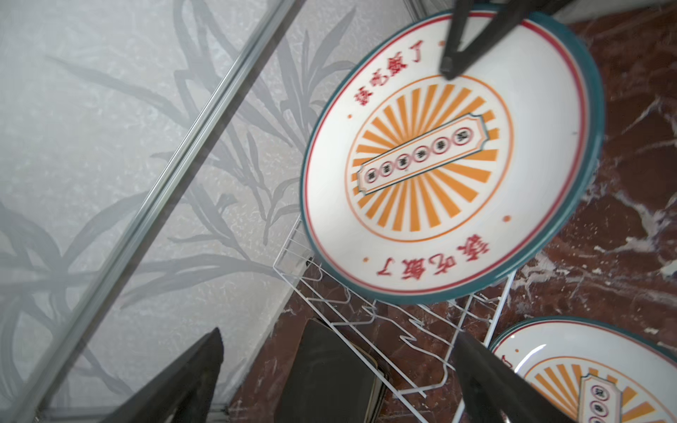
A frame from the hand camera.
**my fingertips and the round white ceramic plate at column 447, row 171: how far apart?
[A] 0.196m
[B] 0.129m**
[B]

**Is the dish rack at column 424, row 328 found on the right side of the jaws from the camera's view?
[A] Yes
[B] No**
[A]

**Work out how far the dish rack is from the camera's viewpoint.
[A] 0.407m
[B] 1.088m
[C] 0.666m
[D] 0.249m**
[A]

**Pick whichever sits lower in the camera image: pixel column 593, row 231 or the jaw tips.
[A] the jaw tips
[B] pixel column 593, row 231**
[A]

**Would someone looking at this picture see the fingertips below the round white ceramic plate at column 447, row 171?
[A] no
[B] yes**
[B]

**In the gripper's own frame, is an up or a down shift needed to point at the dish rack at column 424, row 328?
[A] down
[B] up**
[A]

